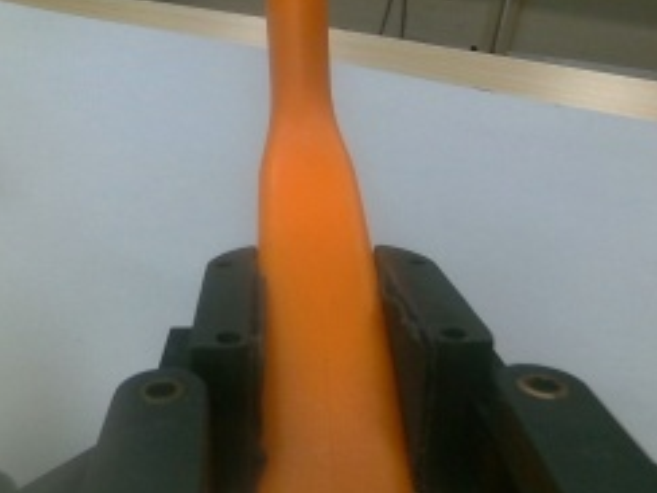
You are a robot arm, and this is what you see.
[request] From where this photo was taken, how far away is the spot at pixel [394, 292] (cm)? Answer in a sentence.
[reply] It's roughly 9.6 cm from the lens.
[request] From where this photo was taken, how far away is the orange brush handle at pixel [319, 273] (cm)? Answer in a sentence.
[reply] It's roughly 10.7 cm from the lens.
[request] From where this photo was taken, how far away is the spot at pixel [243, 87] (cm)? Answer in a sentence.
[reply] It's roughly 35.7 cm from the lens.
